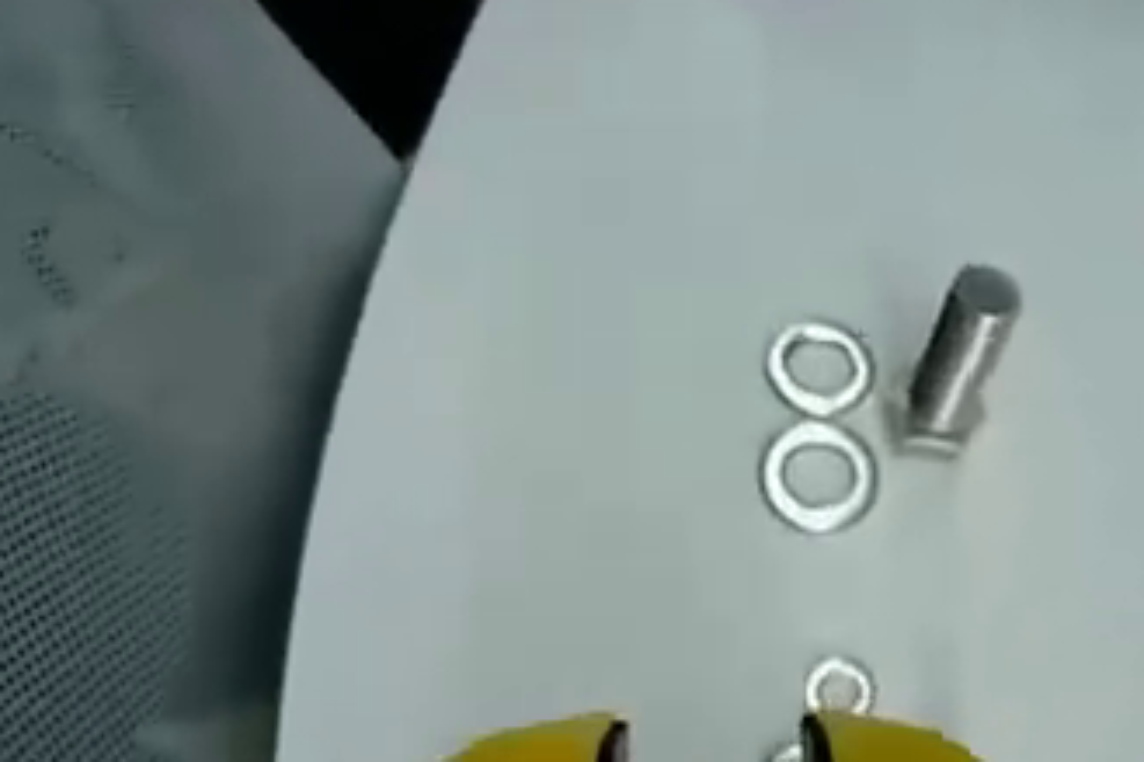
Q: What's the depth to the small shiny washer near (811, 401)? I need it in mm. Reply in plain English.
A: The small shiny washer near (811, 401) sits 235 millimetres from the camera.
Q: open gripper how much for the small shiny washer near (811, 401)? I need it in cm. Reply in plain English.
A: A gripper closing on the small shiny washer near (811, 401) needs an opening of about 3.5 centimetres.
